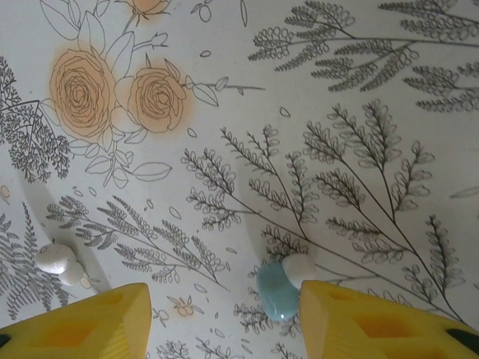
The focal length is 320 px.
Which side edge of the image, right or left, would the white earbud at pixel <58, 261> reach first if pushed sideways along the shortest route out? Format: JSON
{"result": "left"}

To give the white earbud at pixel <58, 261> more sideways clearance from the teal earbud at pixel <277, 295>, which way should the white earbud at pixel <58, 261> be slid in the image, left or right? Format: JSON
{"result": "left"}

